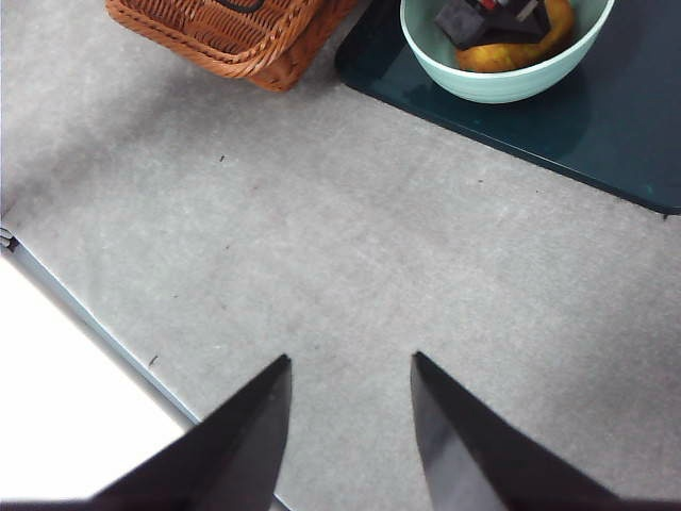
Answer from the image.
- tool-frame planar end effector move to the bowl at (499, 79): Right by 81 mm and up by 66 mm.
- the basket at (229, 33) sideways distance from gripper: Left by 102 mm.
- axial distance tip to the basket at (229, 33): 345 mm.
- the bowl at (499, 79) along-axis offset from the fingertips: 173 mm.
- fingers to the plate at (628, 116) forward along the gripper's pointing direction: 196 mm.
- wrist image vertical delta from the tool axis to the basket at (229, 33): Up by 99 mm.
